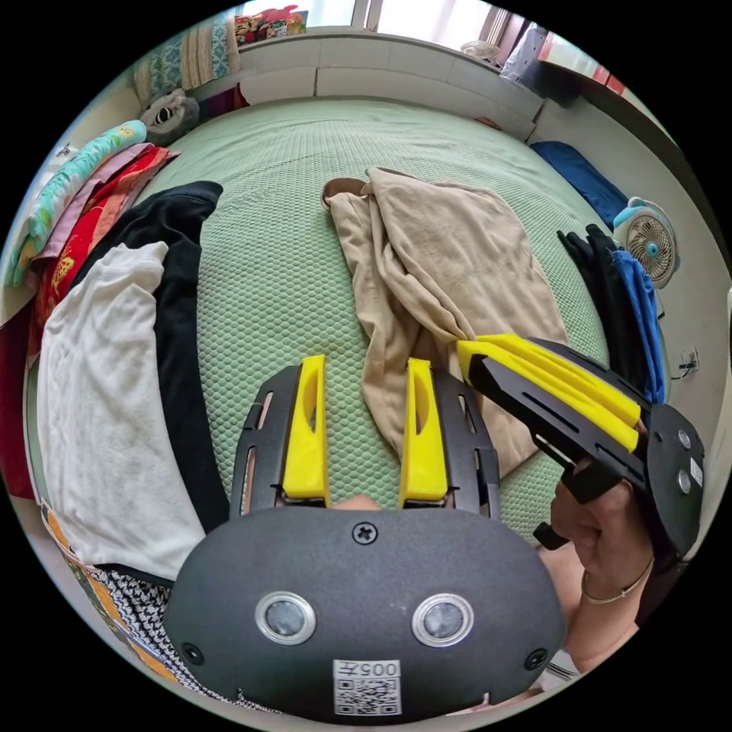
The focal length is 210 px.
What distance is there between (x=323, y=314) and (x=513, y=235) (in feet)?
0.908

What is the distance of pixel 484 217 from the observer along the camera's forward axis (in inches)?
8.19

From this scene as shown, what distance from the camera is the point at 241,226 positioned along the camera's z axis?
192 millimetres

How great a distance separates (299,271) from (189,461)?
0.619 ft

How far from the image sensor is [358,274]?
182 millimetres

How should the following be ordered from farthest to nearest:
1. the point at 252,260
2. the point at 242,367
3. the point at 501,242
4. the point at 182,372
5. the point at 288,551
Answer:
the point at 501,242 > the point at 252,260 > the point at 242,367 > the point at 182,372 > the point at 288,551

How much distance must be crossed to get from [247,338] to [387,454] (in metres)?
0.151

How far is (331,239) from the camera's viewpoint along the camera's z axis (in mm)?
198

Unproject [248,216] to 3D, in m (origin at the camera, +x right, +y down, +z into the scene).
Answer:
(-0.148, -0.188, 0.197)

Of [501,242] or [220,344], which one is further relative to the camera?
[501,242]

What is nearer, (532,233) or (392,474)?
(392,474)

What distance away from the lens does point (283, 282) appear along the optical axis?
0.179m

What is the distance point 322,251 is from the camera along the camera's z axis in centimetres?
19.2

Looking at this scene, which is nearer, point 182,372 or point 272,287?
point 182,372

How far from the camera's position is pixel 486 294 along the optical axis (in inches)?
7.46

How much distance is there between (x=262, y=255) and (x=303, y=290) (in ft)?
0.219

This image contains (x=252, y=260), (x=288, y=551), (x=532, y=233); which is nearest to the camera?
(x=288, y=551)

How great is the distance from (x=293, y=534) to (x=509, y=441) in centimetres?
19.8

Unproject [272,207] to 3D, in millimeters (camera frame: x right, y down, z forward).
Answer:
(-120, -203, 204)

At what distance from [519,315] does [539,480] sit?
0.606ft

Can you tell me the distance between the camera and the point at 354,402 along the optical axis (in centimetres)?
16.9

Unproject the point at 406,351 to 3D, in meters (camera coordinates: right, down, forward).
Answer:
(0.030, -0.016, 0.172)

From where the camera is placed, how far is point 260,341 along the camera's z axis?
165 millimetres
